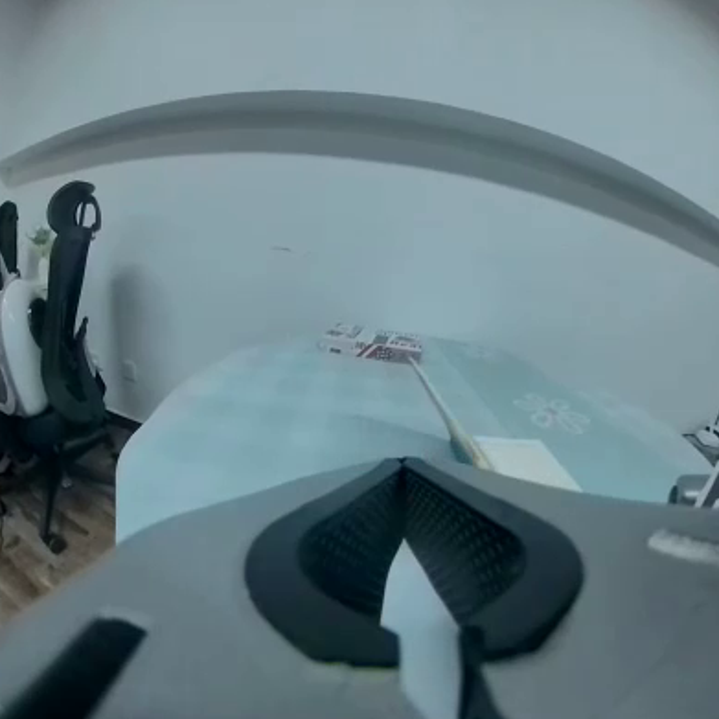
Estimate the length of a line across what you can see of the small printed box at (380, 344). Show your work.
Actual size ≈ 25.6 cm
Endpoints: (324, 335), (421, 351)
Size in the image = √((421 − 324)² + (351 − 335)²) = 98 px
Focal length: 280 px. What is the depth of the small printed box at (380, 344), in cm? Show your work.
Distance from the camera = focal length × actual size / size in the image = 280 × 25.6 / 98 = 73.1 cm
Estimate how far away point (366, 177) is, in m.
0.886
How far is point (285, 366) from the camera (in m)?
0.561
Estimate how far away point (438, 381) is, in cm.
60.7
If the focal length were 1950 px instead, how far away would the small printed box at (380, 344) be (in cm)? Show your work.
Distance from the camera = focal length × actual size / size in the image = 1950 × 25.6 / 98 = 509.4 cm
